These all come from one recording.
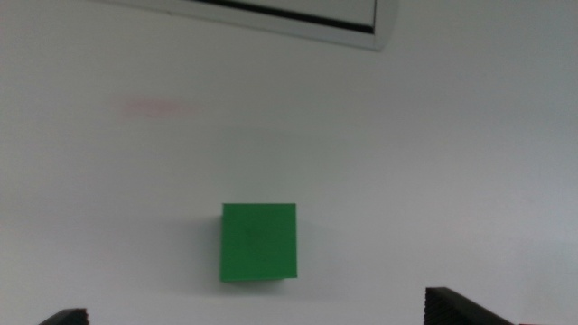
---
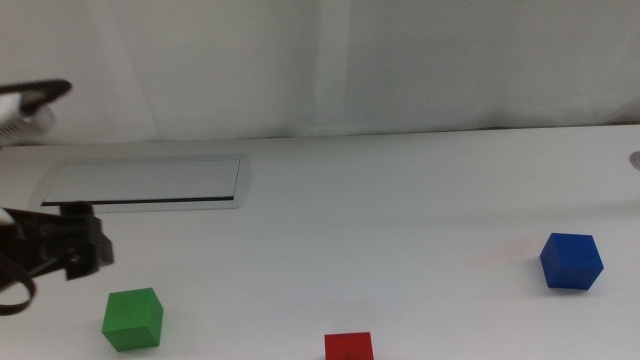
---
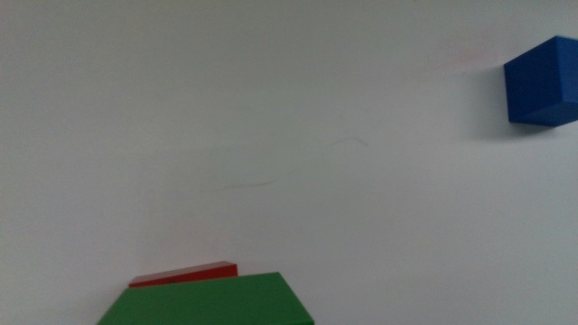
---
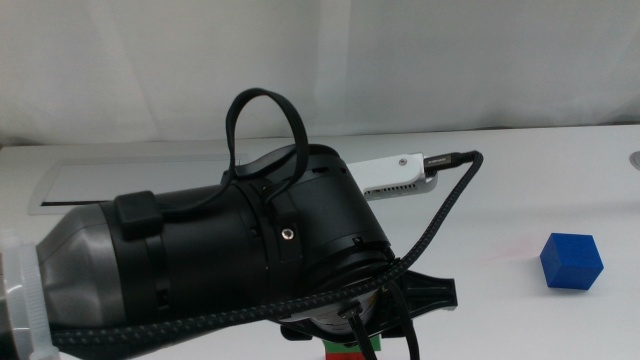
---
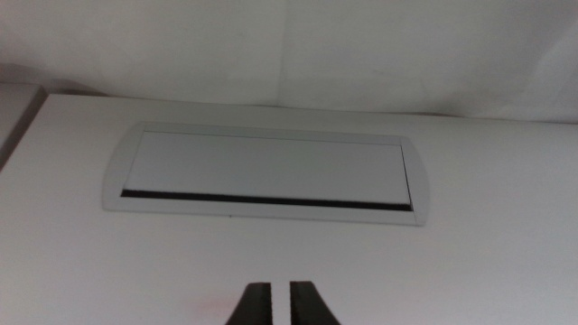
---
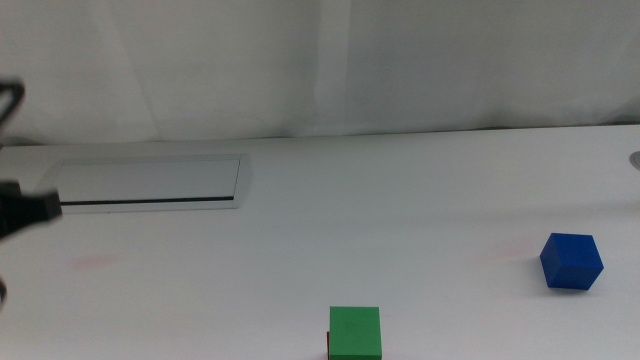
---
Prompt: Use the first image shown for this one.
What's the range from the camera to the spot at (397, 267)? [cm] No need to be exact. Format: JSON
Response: {"result_cm": 32}

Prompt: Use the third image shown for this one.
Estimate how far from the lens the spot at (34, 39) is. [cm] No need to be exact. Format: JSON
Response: {"result_cm": 23}

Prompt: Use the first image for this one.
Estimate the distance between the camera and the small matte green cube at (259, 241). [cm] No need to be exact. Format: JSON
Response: {"result_cm": 26}

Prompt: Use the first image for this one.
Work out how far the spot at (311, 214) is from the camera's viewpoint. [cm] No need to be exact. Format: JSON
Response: {"result_cm": 32}

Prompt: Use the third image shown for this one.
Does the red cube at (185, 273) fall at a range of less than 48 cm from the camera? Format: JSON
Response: {"result": true}

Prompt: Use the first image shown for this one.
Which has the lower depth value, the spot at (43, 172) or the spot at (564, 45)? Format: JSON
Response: {"result": "spot at (43, 172)"}

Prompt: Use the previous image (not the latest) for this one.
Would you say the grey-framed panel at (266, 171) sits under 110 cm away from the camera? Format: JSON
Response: {"result": true}

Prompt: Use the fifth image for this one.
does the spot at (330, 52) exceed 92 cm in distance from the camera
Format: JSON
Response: {"result": false}

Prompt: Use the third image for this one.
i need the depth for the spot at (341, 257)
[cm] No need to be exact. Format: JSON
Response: {"result_cm": 24}

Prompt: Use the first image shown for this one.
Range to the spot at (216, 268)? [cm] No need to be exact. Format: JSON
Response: {"result_cm": 30}

